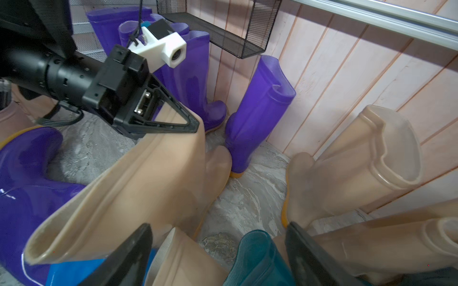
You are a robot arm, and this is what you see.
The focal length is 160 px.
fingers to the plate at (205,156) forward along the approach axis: not found
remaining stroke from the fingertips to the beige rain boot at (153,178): 7.1 cm
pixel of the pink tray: can't see any pink tray
